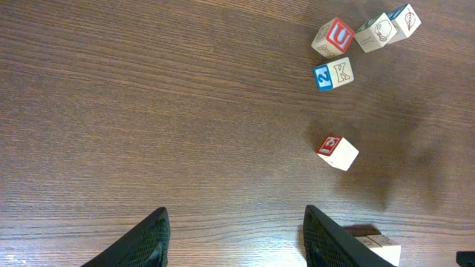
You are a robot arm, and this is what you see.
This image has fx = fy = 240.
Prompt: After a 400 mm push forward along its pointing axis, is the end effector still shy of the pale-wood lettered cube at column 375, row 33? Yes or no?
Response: No

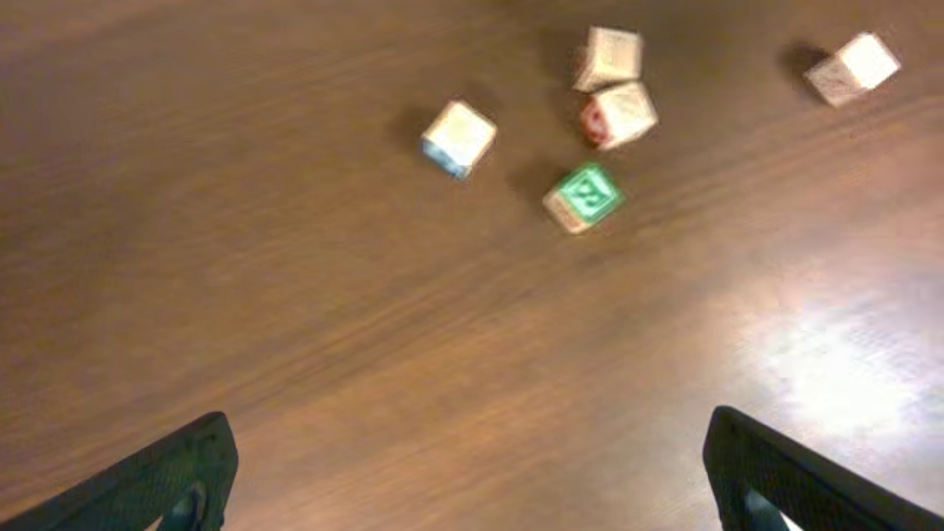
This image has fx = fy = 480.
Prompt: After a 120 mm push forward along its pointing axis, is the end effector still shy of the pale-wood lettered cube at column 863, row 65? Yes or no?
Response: Yes

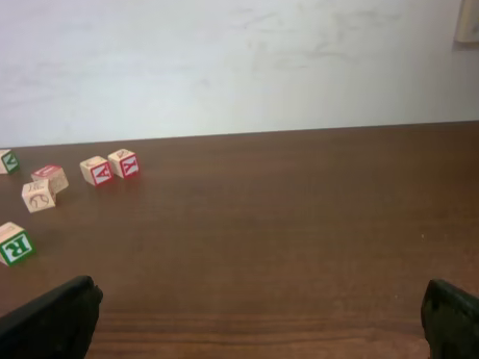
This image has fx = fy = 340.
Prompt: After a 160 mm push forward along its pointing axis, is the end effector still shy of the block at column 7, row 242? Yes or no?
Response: Yes

